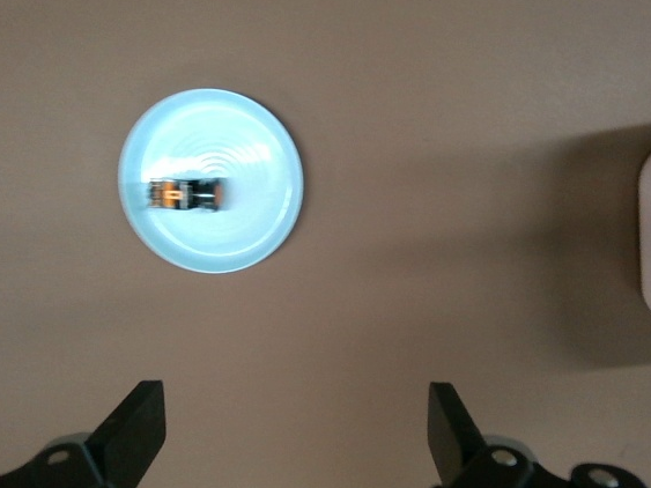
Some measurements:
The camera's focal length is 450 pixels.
Operator: Which one is more distant from the lens: point (279, 437) or point (149, 57)?
Robot: Point (279, 437)
Operator: Less than 21 centimetres from the camera: is that where point (390, 404) is? True or false?
Robot: False
Operator: Hey, which is nearer the camera, point (533, 467) or point (487, 130)?
Robot: Point (533, 467)
Operator: Camera distance of point (561, 113) (cm)?
Robot: Roughly 44.5 centimetres
Operator: what depth is point (52, 54) at
Measure in cm.
Robot: Roughly 44.9 centimetres
Operator: how far apart point (279, 437) and point (52, 54)
Measure in cm.
Robot: Roughly 47.9 centimetres
